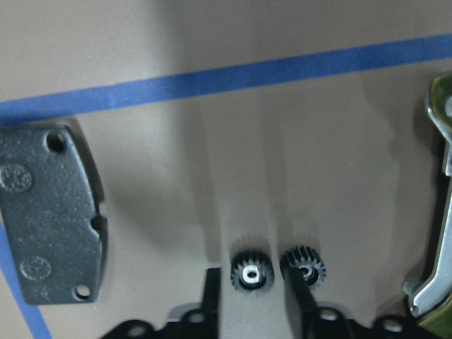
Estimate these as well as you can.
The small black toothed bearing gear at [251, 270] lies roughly 0.01 m from the fingertips.
